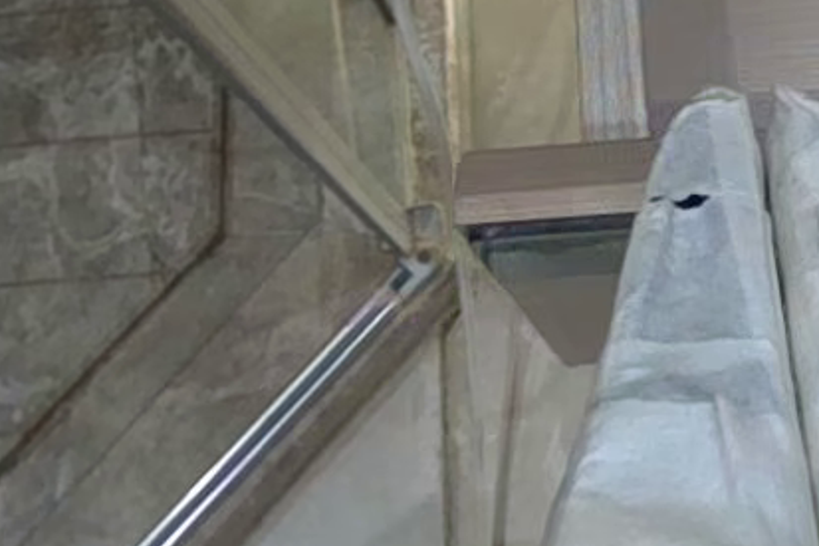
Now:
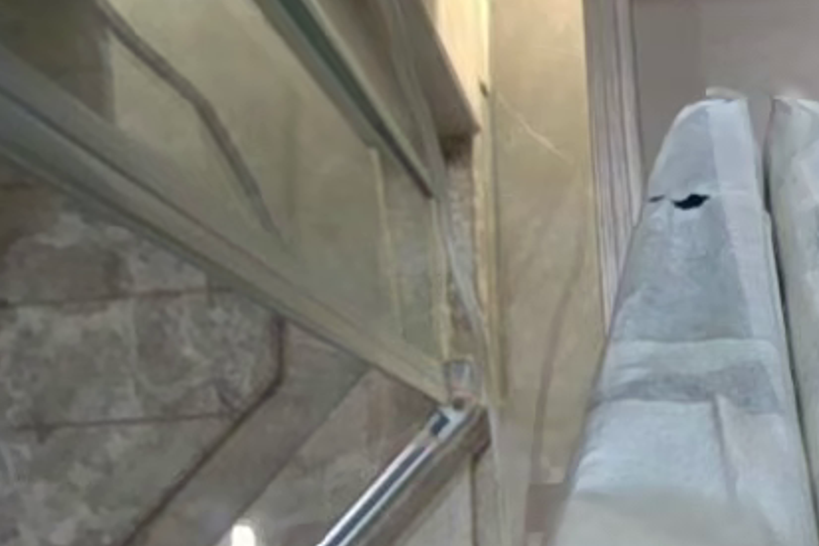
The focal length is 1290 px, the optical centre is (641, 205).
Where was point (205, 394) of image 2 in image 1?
[135, 250]
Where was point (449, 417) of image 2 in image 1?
[412, 271]
